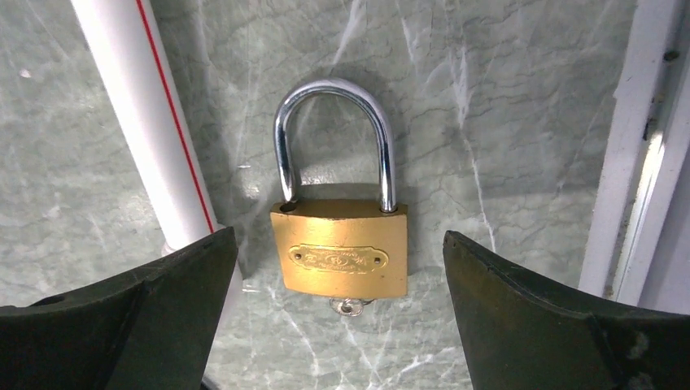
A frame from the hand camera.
Measured across, the brass padlock comes to 5.6 cm.
The z-distance from the camera to the silver shackle is 14.6 cm.
The depth of the white pipe at [118, 22] is 12.6 cm.
From where the picture was taken, the brass padlock is about 16.6 cm away.
